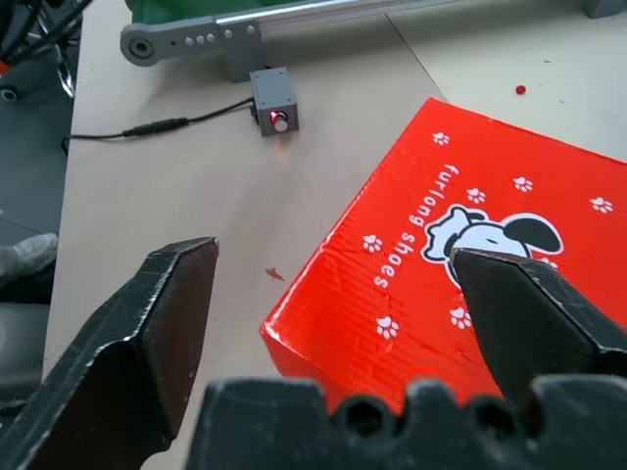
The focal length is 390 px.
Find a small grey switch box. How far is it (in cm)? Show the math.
Position in the image: (274, 99)
Endpoints: (254, 104), (296, 98)
Size in the image = √((296 - 254)² + (104 - 98)²) = 42 px
True size ≈ 3.9 cm
Distance = focal length · true size / size in the image = 390 · 3.9 / 42 = 36.2 cm
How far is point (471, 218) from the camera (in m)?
0.217
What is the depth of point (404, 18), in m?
0.491
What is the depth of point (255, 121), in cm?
39.1
